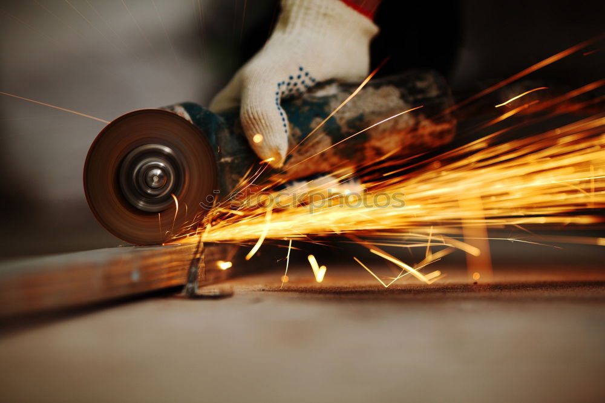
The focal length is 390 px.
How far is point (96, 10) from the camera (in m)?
0.45
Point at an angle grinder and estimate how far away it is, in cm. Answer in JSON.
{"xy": [216, 149], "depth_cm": 33.2}
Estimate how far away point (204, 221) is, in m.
0.32
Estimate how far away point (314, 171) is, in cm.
39.7
